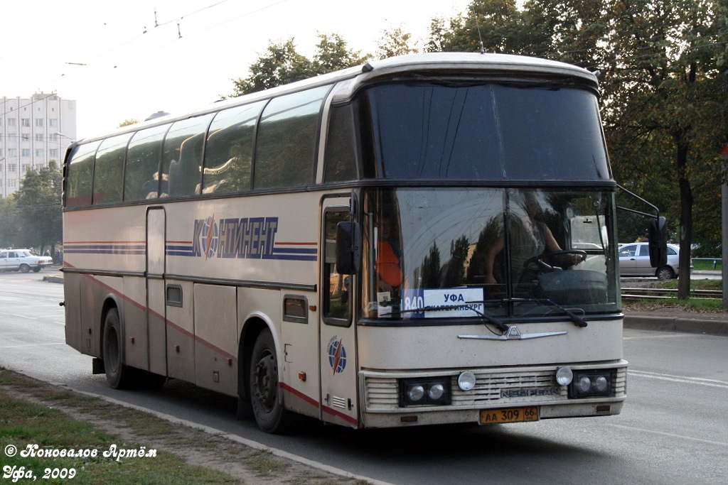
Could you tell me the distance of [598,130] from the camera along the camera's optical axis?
866cm

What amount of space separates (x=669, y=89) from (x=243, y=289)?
1572cm

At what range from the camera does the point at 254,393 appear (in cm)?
1009

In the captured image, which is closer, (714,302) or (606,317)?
(606,317)

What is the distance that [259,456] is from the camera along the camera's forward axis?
799 centimetres

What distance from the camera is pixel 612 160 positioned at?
25500mm

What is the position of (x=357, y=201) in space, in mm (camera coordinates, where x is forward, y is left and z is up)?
(8000, 48, 326)

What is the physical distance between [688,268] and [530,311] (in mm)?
18560

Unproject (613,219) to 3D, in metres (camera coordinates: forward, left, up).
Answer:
(8.51, -2.10, 0.19)

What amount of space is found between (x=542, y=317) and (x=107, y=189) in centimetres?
825

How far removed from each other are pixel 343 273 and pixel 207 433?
2.35 metres

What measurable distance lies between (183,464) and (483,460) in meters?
2.45

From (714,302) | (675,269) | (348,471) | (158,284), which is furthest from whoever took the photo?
(675,269)

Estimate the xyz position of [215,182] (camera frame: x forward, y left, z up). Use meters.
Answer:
(11.06, 1.63, 0.65)

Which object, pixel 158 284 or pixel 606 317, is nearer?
pixel 606 317

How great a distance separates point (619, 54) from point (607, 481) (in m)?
18.9

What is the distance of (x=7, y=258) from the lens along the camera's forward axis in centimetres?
7694

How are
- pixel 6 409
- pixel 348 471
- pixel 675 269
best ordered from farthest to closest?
pixel 675 269 → pixel 6 409 → pixel 348 471

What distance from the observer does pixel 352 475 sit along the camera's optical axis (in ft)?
23.8

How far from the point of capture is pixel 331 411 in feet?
27.8

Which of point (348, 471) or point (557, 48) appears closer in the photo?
point (348, 471)

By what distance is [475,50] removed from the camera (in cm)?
2856

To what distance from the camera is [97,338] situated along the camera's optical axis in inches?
579
